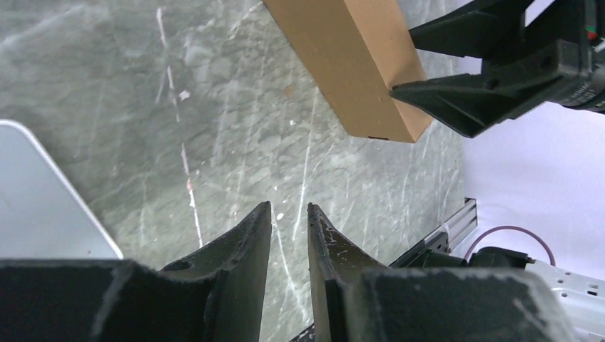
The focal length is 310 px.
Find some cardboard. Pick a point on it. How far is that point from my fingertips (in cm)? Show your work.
Where the fingertips would meet: pixel (289, 209), depth ≈ 14.9 cm
Cardboard: pixel (347, 35), depth ≈ 24.8 cm
Forward = object depth − fingertip depth = 24.8 − 14.9 = 9.9 cm
Right of the fingertips ≈ 4.3 cm
Down from the fingertips ≈ -12.9 cm
Straight-line distance = √(forward² + right² + down²) = √(9.9² + 4.3² + (-12.9)²) = 16.8 cm
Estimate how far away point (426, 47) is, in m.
0.282
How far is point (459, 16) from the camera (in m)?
0.247
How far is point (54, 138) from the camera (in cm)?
18.2
